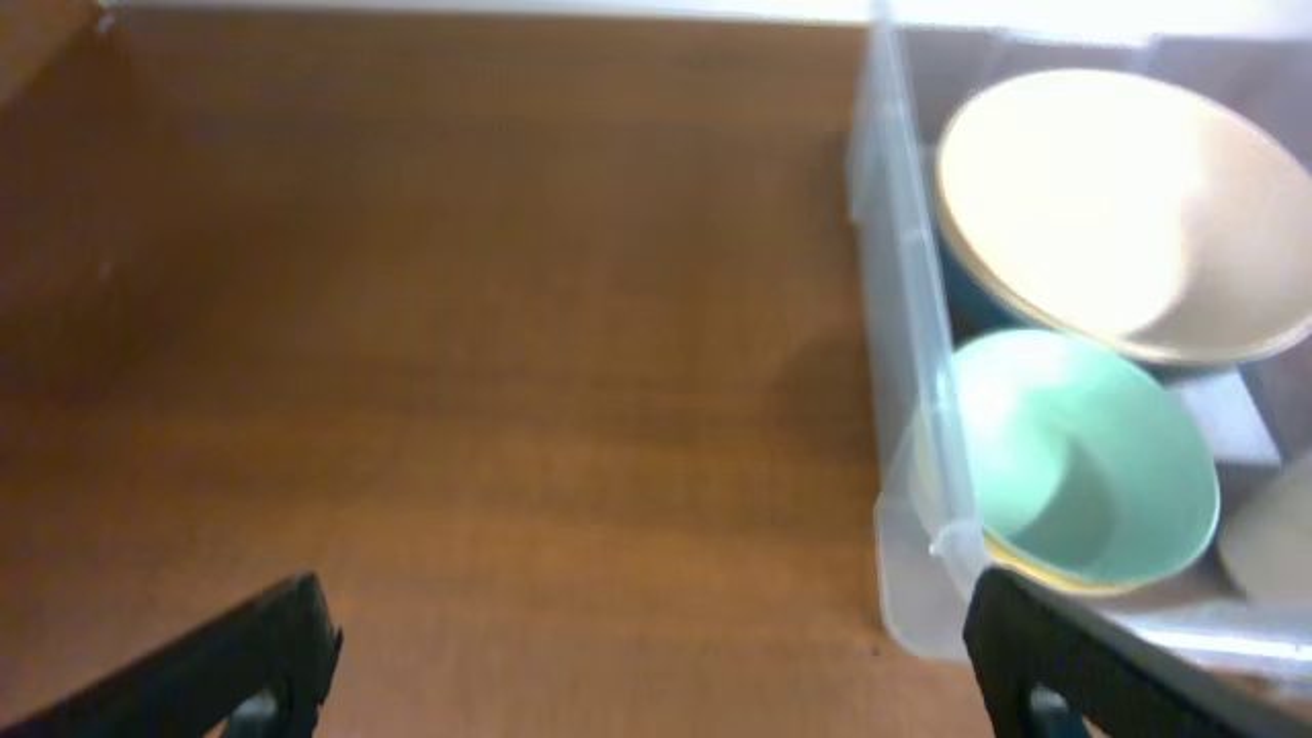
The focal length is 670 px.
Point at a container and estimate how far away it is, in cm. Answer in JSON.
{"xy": [1226, 50], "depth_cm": 40.8}
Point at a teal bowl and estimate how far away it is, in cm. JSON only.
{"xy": [1087, 447], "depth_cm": 33.7}
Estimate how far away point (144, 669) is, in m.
0.066
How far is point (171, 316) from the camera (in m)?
0.410
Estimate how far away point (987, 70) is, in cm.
43.3
